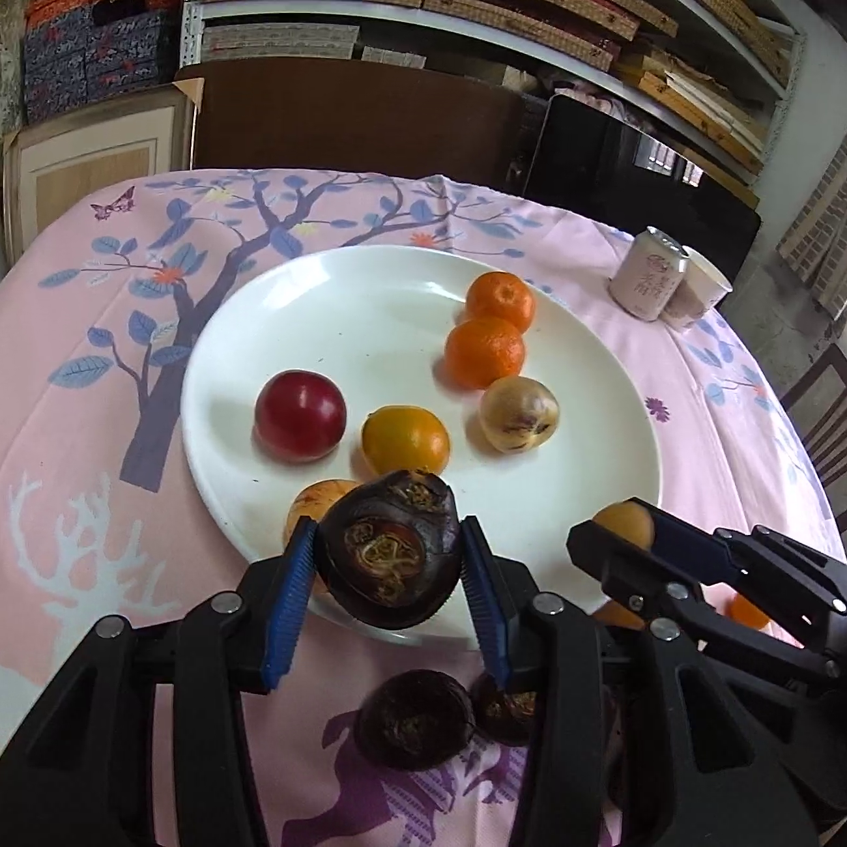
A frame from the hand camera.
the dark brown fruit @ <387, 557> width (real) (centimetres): 4.1
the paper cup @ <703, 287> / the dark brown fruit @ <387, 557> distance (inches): 17.0
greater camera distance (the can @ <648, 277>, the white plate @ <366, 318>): can
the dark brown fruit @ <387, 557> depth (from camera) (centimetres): 10.3
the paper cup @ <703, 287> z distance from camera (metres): 0.305
